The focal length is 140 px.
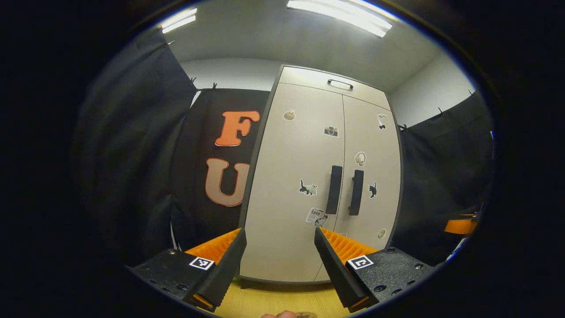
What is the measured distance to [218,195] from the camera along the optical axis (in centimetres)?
79.9

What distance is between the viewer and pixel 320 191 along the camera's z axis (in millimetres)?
363

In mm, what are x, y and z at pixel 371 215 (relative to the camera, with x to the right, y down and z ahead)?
(277, 187, 338)

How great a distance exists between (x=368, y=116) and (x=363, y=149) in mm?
164

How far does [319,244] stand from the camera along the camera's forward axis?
12.2cm

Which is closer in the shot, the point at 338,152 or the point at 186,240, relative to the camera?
the point at 338,152

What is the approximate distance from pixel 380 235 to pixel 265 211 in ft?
1.260

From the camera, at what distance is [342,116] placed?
424mm

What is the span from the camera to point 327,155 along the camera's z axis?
38.8 centimetres

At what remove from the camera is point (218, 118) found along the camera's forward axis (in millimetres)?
903

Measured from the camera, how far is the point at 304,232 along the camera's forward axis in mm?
335

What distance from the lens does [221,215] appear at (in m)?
0.790

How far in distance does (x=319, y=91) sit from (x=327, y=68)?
1341 millimetres

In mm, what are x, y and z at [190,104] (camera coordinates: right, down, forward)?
(-726, -512, 872)

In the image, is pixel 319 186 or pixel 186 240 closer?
pixel 319 186

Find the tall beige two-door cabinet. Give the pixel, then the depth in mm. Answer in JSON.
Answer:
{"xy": [324, 185], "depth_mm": 366}

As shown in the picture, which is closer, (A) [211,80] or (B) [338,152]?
(B) [338,152]

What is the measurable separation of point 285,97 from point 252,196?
0.378 metres
